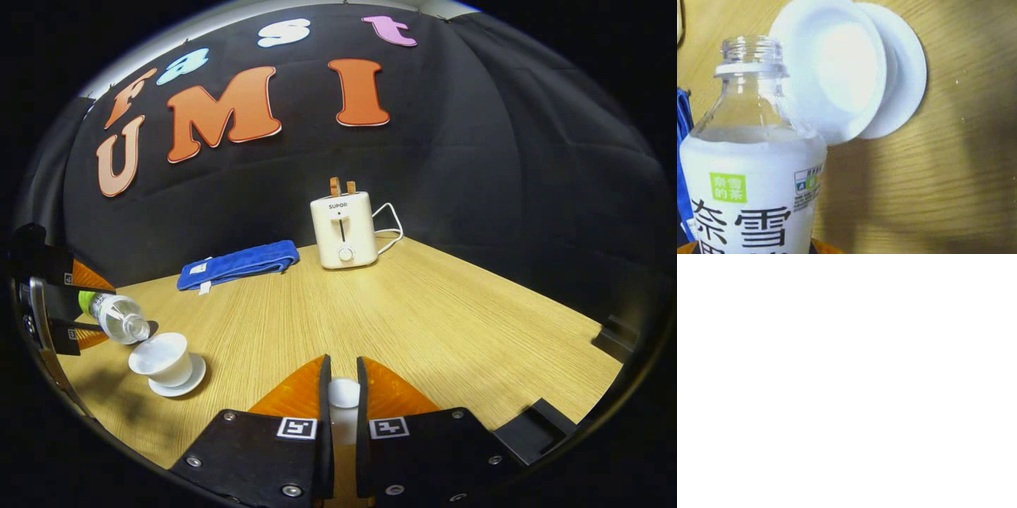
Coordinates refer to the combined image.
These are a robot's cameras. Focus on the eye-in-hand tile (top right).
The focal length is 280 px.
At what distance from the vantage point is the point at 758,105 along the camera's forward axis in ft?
0.293

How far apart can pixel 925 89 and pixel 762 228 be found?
10.7cm

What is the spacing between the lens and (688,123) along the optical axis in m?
0.375

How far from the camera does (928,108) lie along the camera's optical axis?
0.141 metres

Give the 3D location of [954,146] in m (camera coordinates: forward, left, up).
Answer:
(0.135, -0.056, -0.011)

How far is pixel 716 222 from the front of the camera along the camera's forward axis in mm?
78

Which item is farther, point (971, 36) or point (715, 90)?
point (715, 90)

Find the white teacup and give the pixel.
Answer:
[833,63]

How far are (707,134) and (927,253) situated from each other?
0.144 meters

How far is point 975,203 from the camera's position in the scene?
0.420 feet

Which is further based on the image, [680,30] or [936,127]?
[680,30]

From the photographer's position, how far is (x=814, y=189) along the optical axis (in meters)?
0.093

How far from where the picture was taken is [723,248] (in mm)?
80

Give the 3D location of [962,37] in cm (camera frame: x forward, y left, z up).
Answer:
(12.1, -6.0, 4.7)

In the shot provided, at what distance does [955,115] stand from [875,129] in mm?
45

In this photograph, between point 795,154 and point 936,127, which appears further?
point 936,127

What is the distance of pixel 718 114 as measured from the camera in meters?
0.086

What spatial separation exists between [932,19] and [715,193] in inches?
5.18

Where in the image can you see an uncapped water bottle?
(750, 193)
